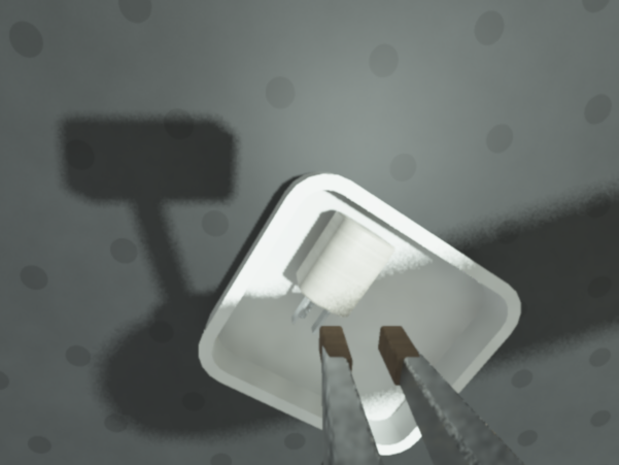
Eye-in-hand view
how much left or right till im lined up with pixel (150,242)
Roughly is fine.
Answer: 4 inches to the left
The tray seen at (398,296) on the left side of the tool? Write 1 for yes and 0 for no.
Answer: 0
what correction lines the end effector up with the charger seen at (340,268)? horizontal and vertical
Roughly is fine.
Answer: 0 inches to the left, 1 inch up
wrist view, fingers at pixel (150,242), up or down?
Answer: Up
